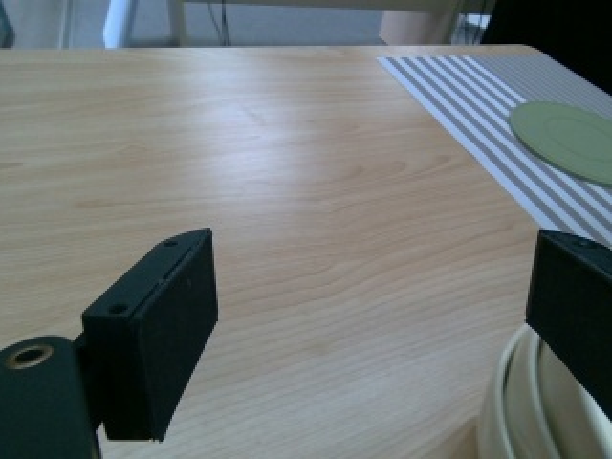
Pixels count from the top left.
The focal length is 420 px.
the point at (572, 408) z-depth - 4.2 inches.
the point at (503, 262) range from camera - 11.5 inches.
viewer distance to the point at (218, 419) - 7.9 inches.
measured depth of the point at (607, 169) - 15.3 inches.
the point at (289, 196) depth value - 12.5 inches.
